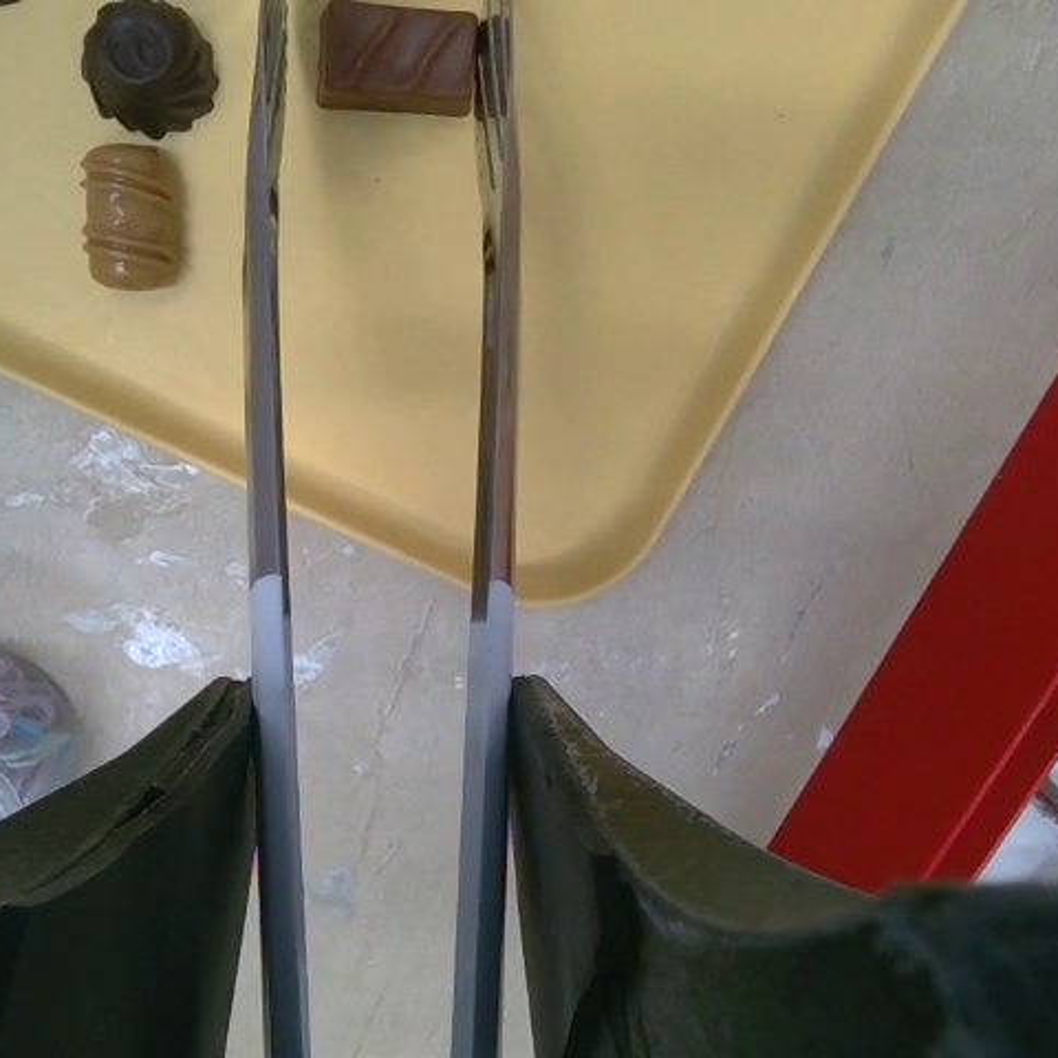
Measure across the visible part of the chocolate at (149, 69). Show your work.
Physical span ≈ 2.8 cm
Edges: (82, 69), (212, 69)
Apparent span = 212 − 82 = 130 px
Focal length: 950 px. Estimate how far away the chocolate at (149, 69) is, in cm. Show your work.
Depth = focal length × physical span / apparent span = 950 × 2.8 / 130 = 20.5 cm
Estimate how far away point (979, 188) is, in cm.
23.7
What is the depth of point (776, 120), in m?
0.226
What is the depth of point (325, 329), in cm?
23.4
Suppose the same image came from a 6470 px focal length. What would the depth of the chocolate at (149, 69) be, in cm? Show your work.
Depth = focal length × physical span / apparent span = 6470 × 2.8 / 130 = 139.4 cm
